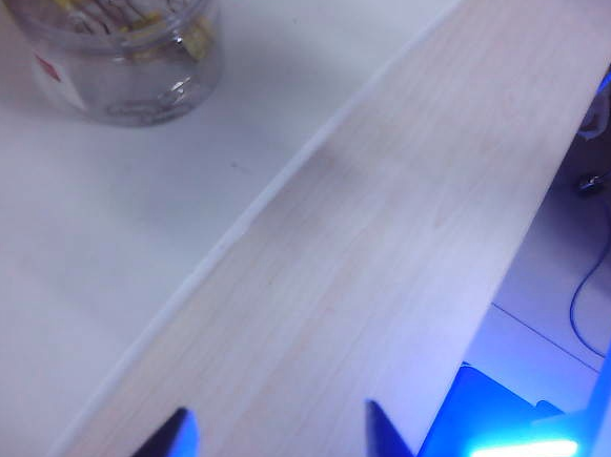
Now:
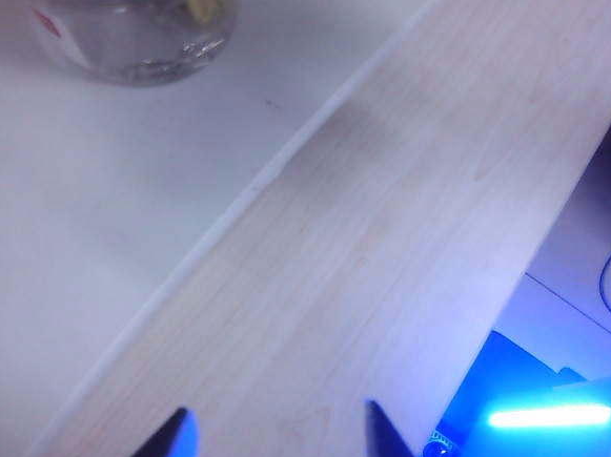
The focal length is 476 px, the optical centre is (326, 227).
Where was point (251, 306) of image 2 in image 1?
[222, 359]
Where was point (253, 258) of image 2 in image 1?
[224, 311]
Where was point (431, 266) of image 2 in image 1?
[398, 311]
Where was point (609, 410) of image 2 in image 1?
[576, 444]
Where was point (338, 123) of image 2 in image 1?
[303, 176]
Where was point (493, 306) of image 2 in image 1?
[458, 348]
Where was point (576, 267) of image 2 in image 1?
[545, 299]
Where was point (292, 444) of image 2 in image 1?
out of view
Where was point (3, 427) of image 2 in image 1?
out of view
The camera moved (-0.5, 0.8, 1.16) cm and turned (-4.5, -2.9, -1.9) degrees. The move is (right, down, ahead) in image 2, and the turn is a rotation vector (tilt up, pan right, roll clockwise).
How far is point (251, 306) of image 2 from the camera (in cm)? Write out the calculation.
Same point in image 1: (222, 359)
Lens distortion: small
Corrected for the turn = (222, 359) rotated by (4.5, 2.9, 1.9) degrees = (245, 315)
Disparity in y = 315 - 306 = 9 px, too small to triangulate
Depth by eye: about 28.1 cm
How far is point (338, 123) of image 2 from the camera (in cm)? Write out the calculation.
Same point in image 1: (303, 176)
Lens distortion: small
Corrected for the turn = (303, 176) rotated by (4.5, 2.9, 1.9) degrees = (329, 138)
Disparity in y = 138 - 123 = 15 px
Pixels from centre = 138 - 227 = -89 px
Depth = (focal length * move down - pixels from centre * move ahead) / disparity = (476 * 0.8 - (-89) * 1.16) / 15 = (380.8 - (-103.24)) / 15 = 484.04 / 15 = 32.3 cm
